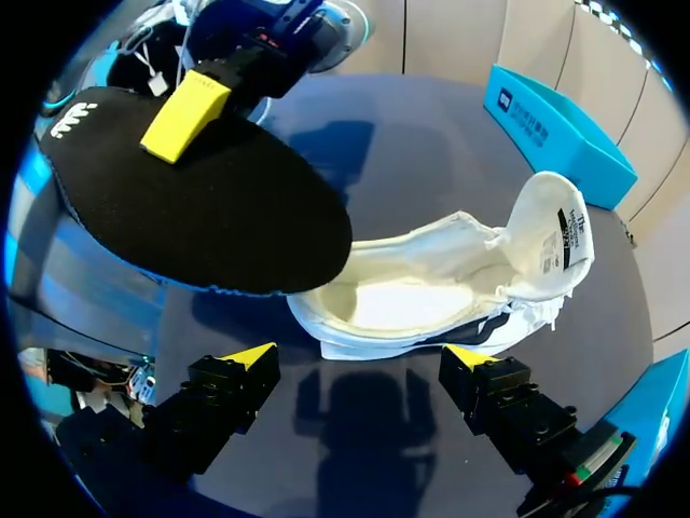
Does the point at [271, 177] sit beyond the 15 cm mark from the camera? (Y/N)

N

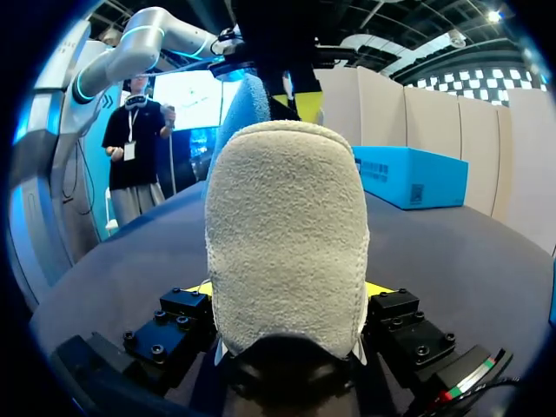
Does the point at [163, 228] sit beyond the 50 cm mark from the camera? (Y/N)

N

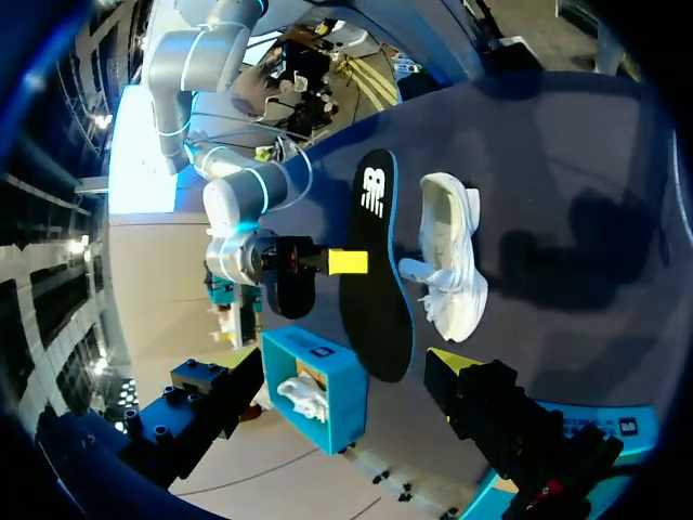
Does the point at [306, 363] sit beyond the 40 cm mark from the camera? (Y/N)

Y

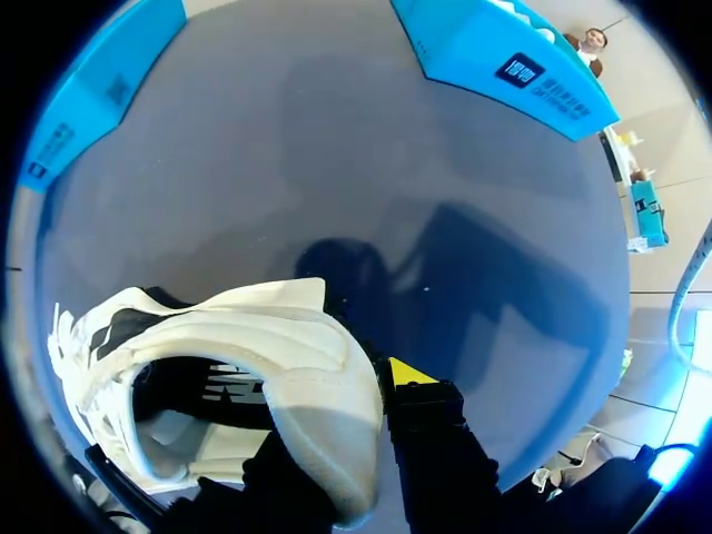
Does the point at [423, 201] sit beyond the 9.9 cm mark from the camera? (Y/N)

Y

